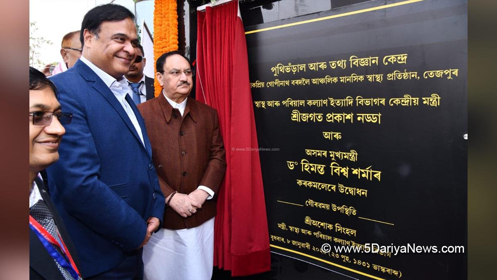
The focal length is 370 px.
quick q: the spot at (74, 204) farther from cam than the red lanyard at (53, 240)? Yes.
Is it the spot at (73, 133) or the eyeglasses at (47, 118) that's closer to the camera? Tell me briefly. The eyeglasses at (47, 118), I think.
The lanyard at (51, 250) is how far from the camera? Tell me briefly. Roughly 1179mm.
